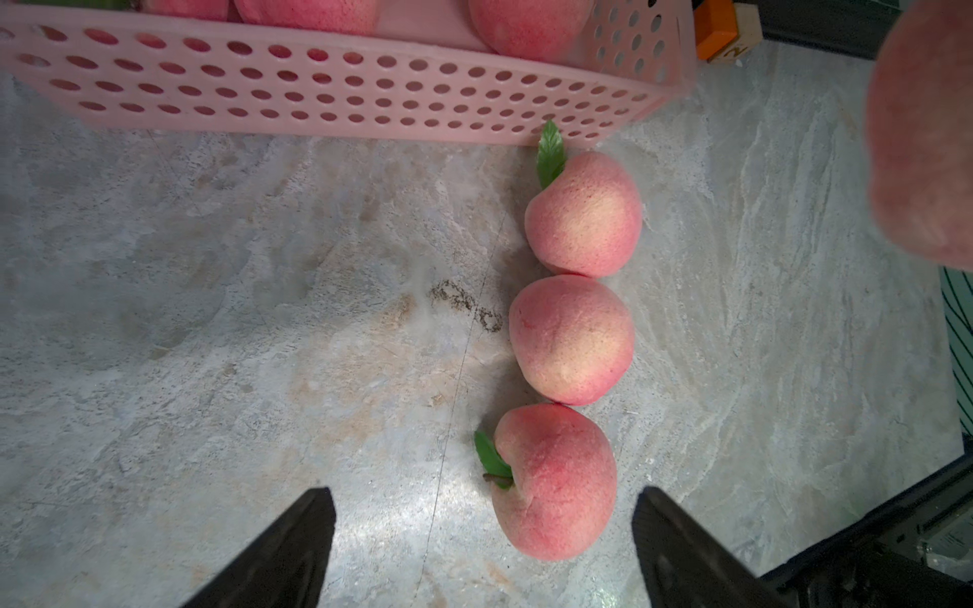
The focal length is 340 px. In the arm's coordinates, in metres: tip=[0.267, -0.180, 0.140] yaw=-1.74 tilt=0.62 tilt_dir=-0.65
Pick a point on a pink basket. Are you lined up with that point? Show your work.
Pink basket: at (133, 70)
Spot straight below the gripper: (417, 407)
Error right in the picture ≈ -0.123 m
Error up in the picture ≈ 0.145 m
Picture right, in the arm's axes = (cos(yaw), sin(yaw)) = (cos(-1.74), sin(-1.74)) = (-0.168, -0.986)
Picture up, in the arm's axes = (-sin(yaw), cos(yaw)) = (0.986, -0.168)
Move = error right × picture right + error up × picture up = -0.123 × (-0.168, -0.986) + 0.145 × (0.986, -0.168) = (0.164, 0.097) m
Goal = tip + move = (0.267, -0.180) + (0.164, 0.097) = (0.431, -0.083) m
Distance to move = √(0.164² + 0.097²) = 0.191 m
Lined up (within 0.02 m)? 0.191 ≥ 0.02, so no
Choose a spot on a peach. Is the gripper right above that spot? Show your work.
Peach: at (572, 330)
Spot straight below the gripper: (417, 407)
Error right in the picture ≈ 0.076 m
Error up in the picture ≈ 0.046 m
Picture right, in the arm's axes = (cos(yaw), sin(yaw)) = (cos(-1.74), sin(-1.74)) = (-0.168, -0.986)
Picture up, in the arm's axes = (-sin(yaw), cos(yaw)) = (0.986, -0.168)
Move = error right × picture right + error up × picture up = 0.076 × (-0.168, -0.986) + 0.046 × (0.986, -0.168) = (0.033, -0.083) m
Goal = tip + move = (0.267, -0.180) + (0.033, -0.083) = (0.300, -0.263) m
Distance to move = √(0.033² + (-0.083)²) = 0.089 m
Lined up (within 0.02 m)? 0.089 ≥ 0.02, so no
